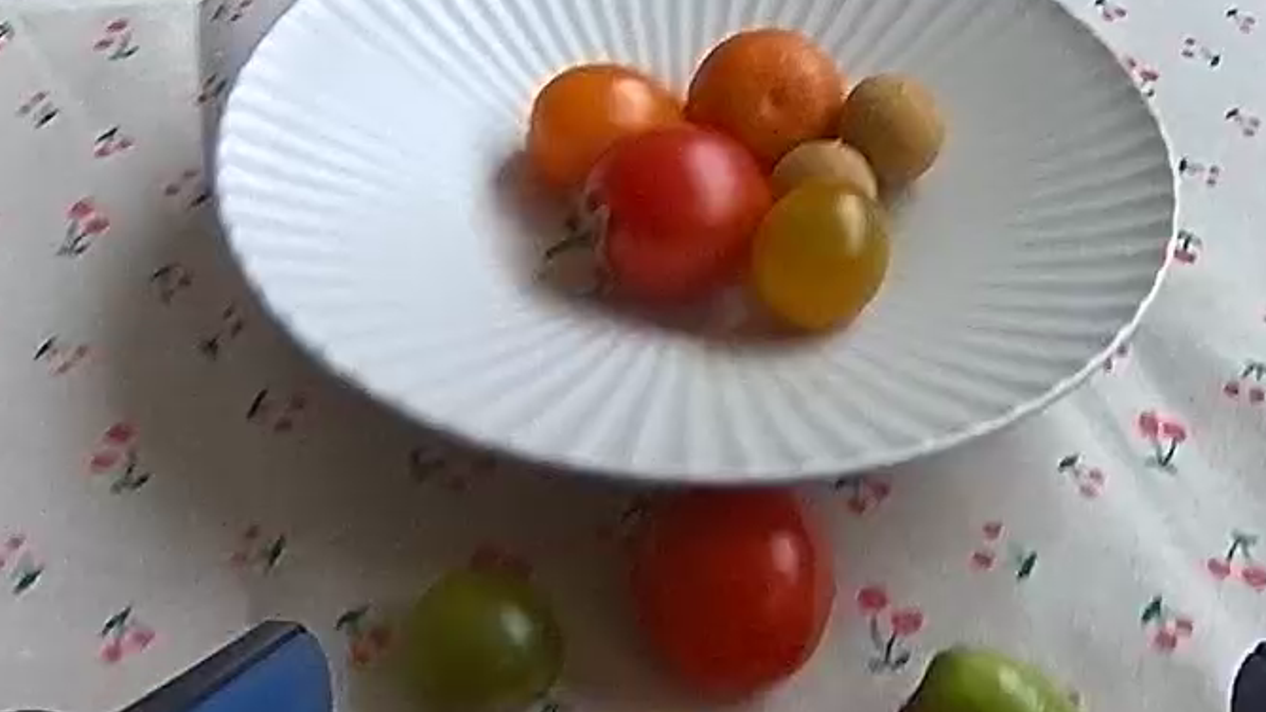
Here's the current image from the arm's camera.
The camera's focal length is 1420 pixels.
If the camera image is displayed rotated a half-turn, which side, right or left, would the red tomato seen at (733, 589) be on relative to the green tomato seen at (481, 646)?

Left.

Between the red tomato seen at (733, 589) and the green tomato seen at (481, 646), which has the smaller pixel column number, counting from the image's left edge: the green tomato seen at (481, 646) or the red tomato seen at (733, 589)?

The green tomato.

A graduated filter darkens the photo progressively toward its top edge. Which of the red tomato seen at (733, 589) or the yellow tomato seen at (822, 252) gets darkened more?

The yellow tomato.

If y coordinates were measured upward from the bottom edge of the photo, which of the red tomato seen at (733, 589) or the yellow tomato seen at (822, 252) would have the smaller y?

The red tomato.

